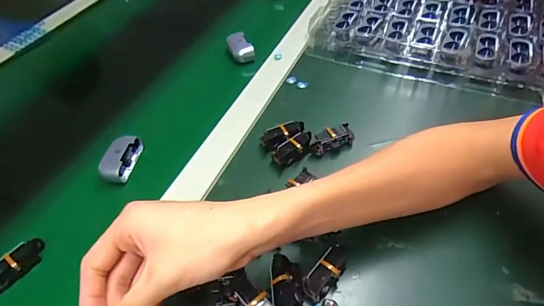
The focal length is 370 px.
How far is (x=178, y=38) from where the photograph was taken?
1244 mm

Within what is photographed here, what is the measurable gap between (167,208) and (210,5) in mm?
1148

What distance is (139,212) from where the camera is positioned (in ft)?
0.819

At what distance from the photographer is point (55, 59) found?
1.033 metres

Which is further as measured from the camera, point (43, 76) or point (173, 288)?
point (43, 76)

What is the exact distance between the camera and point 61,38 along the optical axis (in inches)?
38.99

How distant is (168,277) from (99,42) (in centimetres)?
103.4

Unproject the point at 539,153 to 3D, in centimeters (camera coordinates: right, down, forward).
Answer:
(19.5, 0.1, 27.1)

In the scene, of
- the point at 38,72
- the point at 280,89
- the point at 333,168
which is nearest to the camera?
the point at 333,168

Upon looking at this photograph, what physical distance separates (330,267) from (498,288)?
140 mm

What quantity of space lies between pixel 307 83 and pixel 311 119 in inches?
1.95

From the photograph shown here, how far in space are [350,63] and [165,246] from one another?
0.391m

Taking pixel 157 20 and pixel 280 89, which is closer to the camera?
pixel 280 89

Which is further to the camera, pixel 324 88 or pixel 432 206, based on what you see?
pixel 324 88

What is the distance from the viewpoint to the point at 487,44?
0.492 metres

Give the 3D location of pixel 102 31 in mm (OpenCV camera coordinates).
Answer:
(-484, -345, 1061)

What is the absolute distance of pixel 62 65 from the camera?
1055mm

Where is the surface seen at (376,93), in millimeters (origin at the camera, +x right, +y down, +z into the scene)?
(143, -81, 508)

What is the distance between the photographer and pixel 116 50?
1138 millimetres

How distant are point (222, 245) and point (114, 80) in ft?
3.584

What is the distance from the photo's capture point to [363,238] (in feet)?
1.143

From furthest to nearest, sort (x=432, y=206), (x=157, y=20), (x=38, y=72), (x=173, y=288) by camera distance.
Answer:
(x=157, y=20) > (x=38, y=72) > (x=432, y=206) > (x=173, y=288)

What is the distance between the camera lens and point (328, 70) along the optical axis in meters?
0.531
